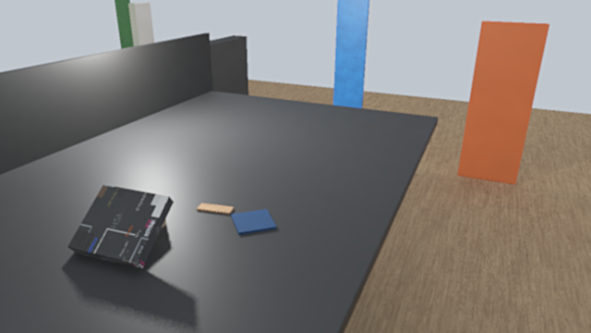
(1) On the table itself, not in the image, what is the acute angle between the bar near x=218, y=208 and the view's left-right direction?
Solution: 14°
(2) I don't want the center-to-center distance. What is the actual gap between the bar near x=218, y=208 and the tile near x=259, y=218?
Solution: 1.0 centimetres
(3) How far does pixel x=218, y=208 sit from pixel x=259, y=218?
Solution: 11.2 centimetres
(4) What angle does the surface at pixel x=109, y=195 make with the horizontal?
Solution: 35°
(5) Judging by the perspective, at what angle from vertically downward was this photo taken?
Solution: 67°
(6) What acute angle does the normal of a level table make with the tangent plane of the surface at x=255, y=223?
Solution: 90°
